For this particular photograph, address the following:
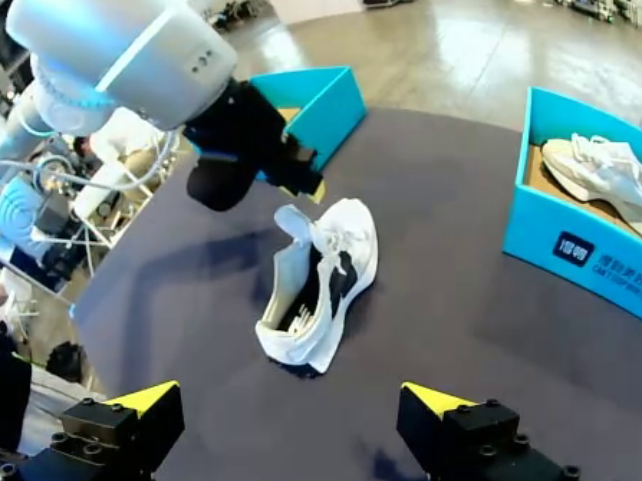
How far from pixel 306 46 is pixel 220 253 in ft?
13.956

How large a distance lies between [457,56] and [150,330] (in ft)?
10.838

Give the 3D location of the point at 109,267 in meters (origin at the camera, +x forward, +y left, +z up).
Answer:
(0.782, 0.661, -0.068)

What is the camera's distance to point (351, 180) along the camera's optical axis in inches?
24.06

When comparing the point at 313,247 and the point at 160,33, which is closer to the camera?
the point at 160,33

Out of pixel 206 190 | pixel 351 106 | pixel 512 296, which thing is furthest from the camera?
pixel 351 106

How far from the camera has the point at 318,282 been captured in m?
0.436

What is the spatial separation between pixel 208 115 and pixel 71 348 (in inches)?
104.16

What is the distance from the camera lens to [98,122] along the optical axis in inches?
8.56

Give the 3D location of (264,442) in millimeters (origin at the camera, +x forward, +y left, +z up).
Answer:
(360, 76, -291)

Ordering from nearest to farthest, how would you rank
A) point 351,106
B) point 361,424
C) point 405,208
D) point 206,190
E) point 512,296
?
1. point 206,190
2. point 361,424
3. point 512,296
4. point 405,208
5. point 351,106

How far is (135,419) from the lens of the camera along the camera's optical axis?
64 mm

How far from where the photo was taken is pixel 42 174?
6.713 feet

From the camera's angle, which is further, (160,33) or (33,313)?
(33,313)

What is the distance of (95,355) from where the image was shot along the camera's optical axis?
58.4cm

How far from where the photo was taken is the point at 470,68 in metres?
2.231

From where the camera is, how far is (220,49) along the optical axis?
0.628 feet

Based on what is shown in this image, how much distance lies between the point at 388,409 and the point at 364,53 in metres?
3.574

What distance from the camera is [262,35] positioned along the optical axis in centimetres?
517.8

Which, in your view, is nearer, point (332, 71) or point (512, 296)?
point (512, 296)

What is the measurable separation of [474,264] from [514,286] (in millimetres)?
73

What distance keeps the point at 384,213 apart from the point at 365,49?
11.163ft

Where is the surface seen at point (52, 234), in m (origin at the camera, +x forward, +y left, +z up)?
(1.918, 2.377, 0.147)
